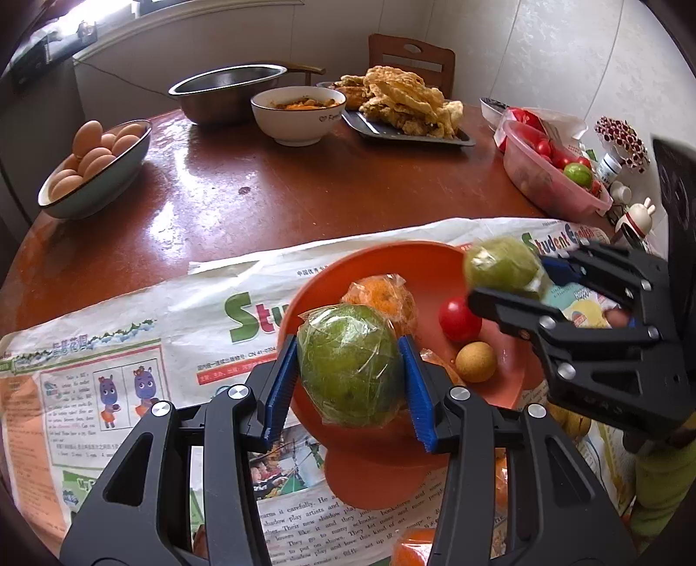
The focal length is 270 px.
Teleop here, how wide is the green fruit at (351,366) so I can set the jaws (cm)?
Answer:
It measures about 3.9 cm.
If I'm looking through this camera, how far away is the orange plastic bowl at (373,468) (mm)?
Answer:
Maybe 98 mm.
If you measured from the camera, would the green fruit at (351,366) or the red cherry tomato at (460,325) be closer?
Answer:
The green fruit is nearer the lens.
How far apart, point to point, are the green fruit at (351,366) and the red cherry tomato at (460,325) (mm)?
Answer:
Best guess: 89 mm.
